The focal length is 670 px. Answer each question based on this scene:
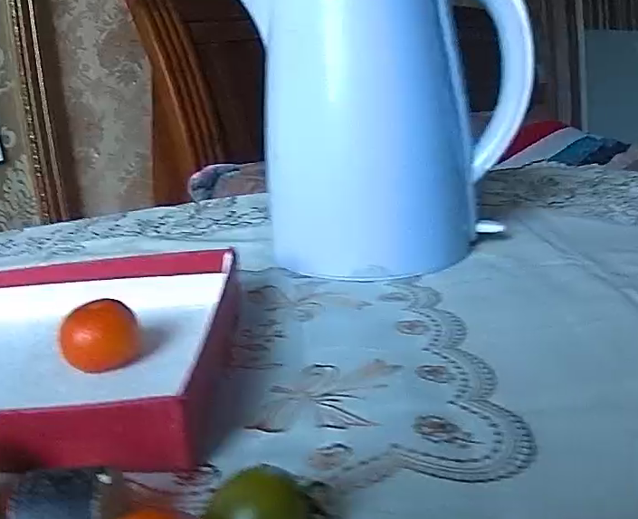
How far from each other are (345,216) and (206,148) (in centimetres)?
93.1

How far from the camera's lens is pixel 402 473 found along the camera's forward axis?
0.245m

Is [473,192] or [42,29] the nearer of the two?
[473,192]

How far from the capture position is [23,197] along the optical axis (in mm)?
1147

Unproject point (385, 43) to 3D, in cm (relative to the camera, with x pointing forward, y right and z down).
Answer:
(43.9, 4.6, -14.6)

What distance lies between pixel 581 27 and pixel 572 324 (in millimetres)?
3610

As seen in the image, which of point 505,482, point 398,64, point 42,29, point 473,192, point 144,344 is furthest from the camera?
point 42,29

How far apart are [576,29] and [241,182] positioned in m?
2.920

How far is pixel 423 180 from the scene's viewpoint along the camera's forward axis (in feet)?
1.519

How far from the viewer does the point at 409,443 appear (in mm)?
263

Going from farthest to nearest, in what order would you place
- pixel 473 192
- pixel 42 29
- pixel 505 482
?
pixel 42 29
pixel 473 192
pixel 505 482

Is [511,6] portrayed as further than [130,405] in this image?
Yes

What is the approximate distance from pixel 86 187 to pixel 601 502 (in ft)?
4.086

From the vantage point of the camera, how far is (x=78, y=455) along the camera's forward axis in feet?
0.825

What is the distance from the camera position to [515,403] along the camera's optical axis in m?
0.290

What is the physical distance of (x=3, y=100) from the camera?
1.094m

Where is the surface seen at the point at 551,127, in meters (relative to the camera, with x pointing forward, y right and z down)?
(1.988, 0.717, -0.426)

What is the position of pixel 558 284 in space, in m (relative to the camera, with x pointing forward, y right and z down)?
(0.428, 0.158, 0.013)

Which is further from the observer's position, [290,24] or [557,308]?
[290,24]

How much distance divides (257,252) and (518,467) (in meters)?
0.332

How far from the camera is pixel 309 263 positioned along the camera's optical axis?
18.86 inches

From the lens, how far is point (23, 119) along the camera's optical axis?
113.1cm

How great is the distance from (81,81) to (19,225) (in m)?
0.324
